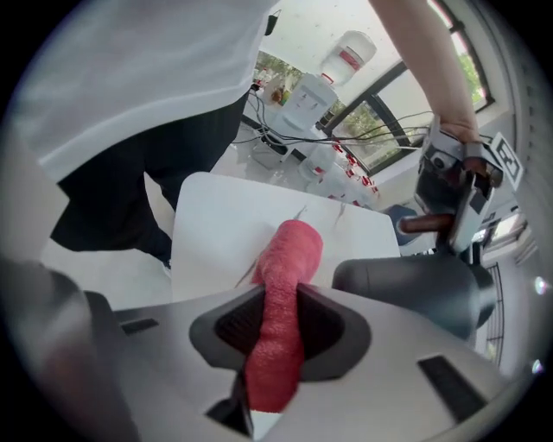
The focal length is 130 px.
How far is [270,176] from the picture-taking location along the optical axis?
4.182ft

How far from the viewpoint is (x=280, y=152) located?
3.917ft

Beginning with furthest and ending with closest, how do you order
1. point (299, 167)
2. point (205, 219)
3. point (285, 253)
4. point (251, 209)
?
point (299, 167)
point (251, 209)
point (205, 219)
point (285, 253)

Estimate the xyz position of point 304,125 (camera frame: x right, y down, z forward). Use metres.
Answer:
(0.198, -0.811, 0.988)

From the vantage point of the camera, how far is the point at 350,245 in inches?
9.99

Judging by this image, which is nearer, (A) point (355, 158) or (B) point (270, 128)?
(B) point (270, 128)

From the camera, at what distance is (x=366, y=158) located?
5.469 ft

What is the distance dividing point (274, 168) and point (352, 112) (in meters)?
1.14

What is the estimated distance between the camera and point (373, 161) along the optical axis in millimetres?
1648

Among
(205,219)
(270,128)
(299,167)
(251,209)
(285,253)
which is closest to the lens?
(285,253)

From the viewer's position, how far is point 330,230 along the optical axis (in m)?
0.24

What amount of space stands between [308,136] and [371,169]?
112.8 centimetres

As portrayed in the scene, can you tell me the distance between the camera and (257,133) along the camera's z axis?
4.347 feet

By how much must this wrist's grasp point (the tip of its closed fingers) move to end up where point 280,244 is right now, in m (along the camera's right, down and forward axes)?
(0.006, -0.030, 0.005)

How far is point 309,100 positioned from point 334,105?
0.57 metres

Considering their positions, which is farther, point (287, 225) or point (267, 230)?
point (267, 230)

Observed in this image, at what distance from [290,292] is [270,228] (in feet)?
0.32

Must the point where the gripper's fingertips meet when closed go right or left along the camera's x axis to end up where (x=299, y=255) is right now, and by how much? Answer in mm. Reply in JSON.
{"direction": "right", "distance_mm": 22}

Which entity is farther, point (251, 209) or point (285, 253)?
point (251, 209)

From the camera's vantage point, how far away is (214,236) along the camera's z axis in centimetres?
13.6

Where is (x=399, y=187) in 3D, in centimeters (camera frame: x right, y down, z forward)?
(134.8, -35.2, 117.3)

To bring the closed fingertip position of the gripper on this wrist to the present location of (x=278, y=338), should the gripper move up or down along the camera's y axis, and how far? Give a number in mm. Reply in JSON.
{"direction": "down", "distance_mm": 33}

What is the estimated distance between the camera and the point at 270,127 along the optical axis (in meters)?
1.11

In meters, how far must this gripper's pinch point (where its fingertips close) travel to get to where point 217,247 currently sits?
0.07

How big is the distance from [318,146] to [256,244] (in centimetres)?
140.2

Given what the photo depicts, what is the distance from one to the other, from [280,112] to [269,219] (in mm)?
1227

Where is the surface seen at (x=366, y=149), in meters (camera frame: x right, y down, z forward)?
(1.234, -1.001, 1.572)
